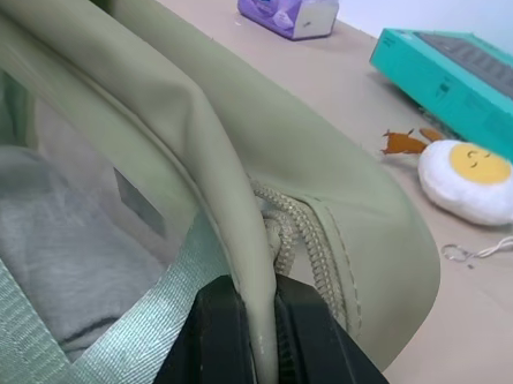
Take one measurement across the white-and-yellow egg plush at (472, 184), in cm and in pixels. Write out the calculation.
Actual size ≈ 5.7 cm
Endpoints: (458, 216), (487, 152)
Size in the image = sqrt((487 - 458)^2 + (216 - 152)^2) = 70 px
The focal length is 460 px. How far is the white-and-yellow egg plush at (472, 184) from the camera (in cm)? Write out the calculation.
Depth = focal length * actual size / size in the image = 460 * 5.7 / 70 = 37.5 cm
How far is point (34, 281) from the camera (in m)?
0.16
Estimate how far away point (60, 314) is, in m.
0.15
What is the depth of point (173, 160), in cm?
10.4
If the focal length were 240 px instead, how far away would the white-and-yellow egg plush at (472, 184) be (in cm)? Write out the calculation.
Depth = focal length * actual size / size in the image = 240 * 5.7 / 70 = 19.5 cm
